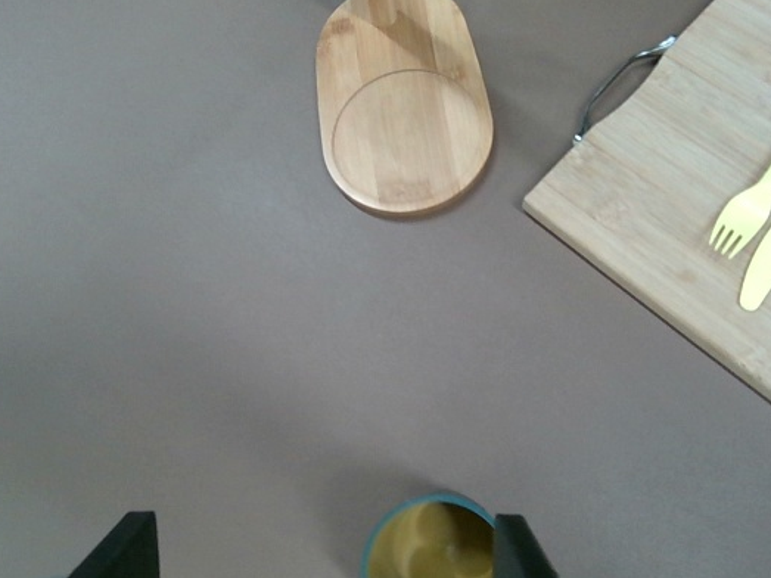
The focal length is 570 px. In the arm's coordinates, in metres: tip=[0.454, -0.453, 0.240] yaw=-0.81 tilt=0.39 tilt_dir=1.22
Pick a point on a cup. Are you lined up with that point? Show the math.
Cup: pixel (437, 575)
Where the gripper would land: (410, 507)
Offset right in the picture ≈ 0.015 m
Offset up in the picture ≈ -0.045 m
Picture right, in the arm's axes = (cos(yaw), sin(yaw)) = (cos(-0.81), sin(-0.81)) = (0.689, -0.724)
Picture up, in the arm's axes = (-sin(yaw), cos(yaw)) = (0.724, 0.689)
Move = offset right · picture right + offset up · picture up = 0.015 · (0.689, -0.724) + (-0.045) · (0.724, 0.689) = (-0.022, -0.042) m
New position = tip + move = (0.454, -0.453) + (-0.022, -0.042) = (0.432, -0.495) m
Distance to move = √((-0.022)² + (-0.042)²) = 0.047 m
Lined up (within 0.02 m)? 0.047 ≥ 0.02, so no
